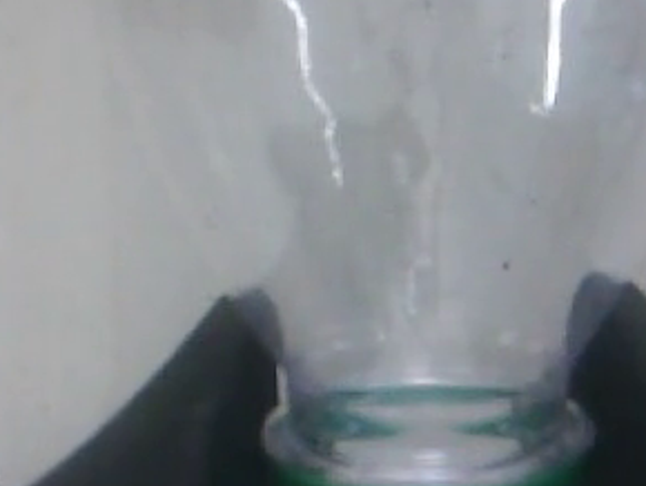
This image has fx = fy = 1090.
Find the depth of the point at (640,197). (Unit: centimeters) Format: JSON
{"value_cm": 14.5}
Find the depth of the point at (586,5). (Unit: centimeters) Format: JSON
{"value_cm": 14.1}
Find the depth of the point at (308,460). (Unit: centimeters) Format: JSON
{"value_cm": 11.1}
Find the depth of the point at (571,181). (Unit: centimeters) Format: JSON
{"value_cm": 14.5}
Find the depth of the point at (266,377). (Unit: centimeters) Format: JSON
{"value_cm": 12.0}
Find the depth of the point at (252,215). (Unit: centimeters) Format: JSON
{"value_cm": 15.6}
